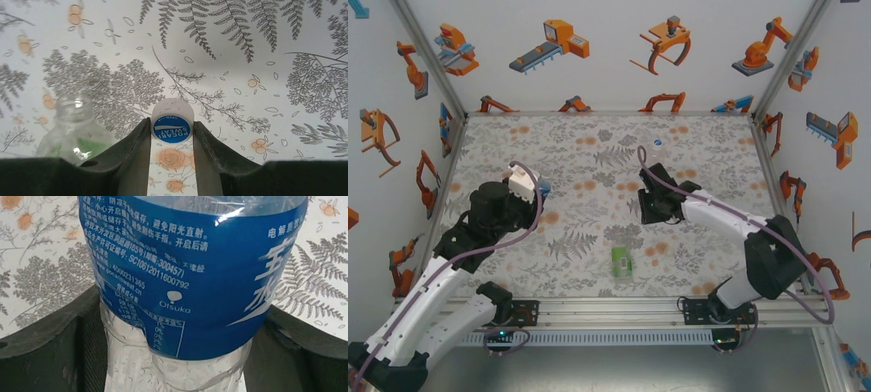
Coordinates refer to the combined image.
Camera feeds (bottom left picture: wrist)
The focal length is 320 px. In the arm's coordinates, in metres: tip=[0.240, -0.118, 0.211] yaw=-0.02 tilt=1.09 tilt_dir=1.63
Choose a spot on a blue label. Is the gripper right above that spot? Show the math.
Blue label: pixel (195, 235)
Where the gripper would land: (174, 287)
Gap right in the image: about 0.018 m
Gap up in the image: about 0.002 m
Image right, in the arm's axes = (cos(yaw), sin(yaw)) = (cos(-0.02), sin(-0.02)) = (1.000, -0.020)
Image up, in the arm's axes = (-sin(yaw), cos(yaw)) = (0.020, 1.000)
Move = gap right * image right + gap up * image up = 0.018 * (1.000, -0.020) + 0.002 * (0.020, 1.000) = (0.018, 0.002) m
Goal = tip + move = (0.240, -0.118) + (0.018, 0.002) = (0.258, -0.116) m
Length of the move = sqrt(0.018^2 + 0.002^2) = 0.018 m
Lined up (within 0.02 m)? 0.018 < 0.02, so yes
